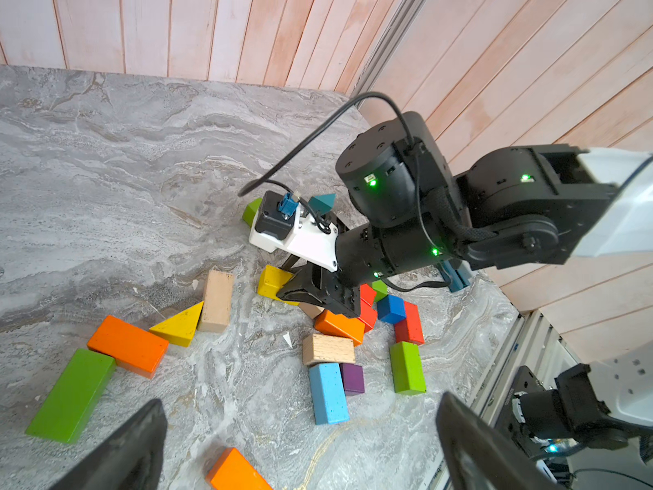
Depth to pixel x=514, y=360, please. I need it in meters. 0.554 m
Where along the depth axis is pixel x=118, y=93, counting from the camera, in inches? 15.5 in
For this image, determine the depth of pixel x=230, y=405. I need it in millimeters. 270 mm
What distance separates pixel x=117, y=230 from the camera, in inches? 11.7 in
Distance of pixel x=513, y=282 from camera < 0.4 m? No
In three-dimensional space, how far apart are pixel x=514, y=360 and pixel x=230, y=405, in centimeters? 53.7 cm
